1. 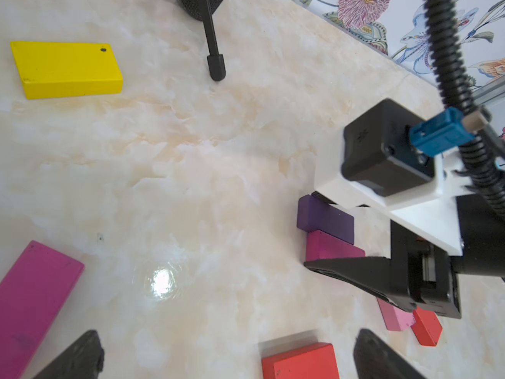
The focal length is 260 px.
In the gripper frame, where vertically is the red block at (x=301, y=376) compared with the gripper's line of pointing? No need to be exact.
Down: 10 cm.
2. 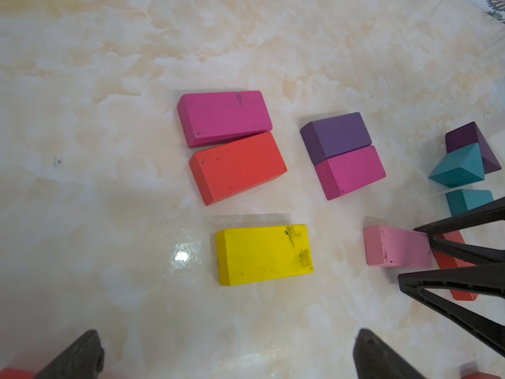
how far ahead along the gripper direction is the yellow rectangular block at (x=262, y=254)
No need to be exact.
Approximately 6 cm.
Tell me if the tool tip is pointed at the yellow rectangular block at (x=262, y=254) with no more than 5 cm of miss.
Yes.
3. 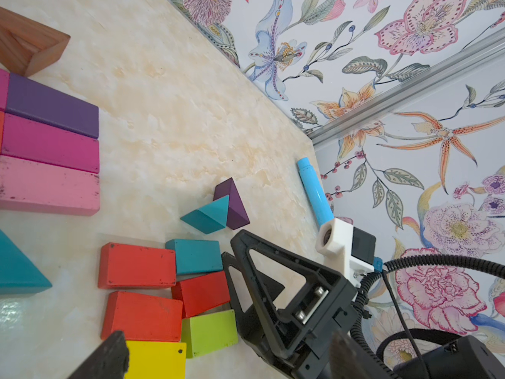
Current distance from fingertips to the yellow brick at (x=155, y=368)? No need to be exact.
Approximately 13 cm.
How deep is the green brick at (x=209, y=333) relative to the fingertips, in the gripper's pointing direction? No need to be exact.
Approximately 9 cm.
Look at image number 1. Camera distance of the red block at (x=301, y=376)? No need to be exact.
Approximately 18 cm.
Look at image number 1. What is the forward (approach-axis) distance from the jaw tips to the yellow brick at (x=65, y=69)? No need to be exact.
Approximately 12 cm.
